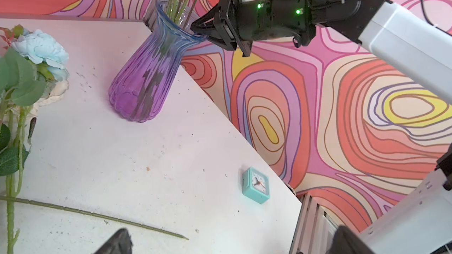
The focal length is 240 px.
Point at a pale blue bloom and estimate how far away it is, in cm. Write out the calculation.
Pixel: (35, 46)
Endpoints: (33, 62), (50, 35)
Apparent span = √((50 - 33)² + (62 - 35)²) = 32 px
Actual span ≈ 4.5 cm
Distance from the camera = focal length × actual span / apparent span = 240 × 4.5 / 32 = 33.8 cm
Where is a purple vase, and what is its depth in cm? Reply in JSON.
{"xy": [141, 84], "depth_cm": 43.4}
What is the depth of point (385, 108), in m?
0.57
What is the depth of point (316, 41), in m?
0.60
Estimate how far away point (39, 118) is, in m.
0.37
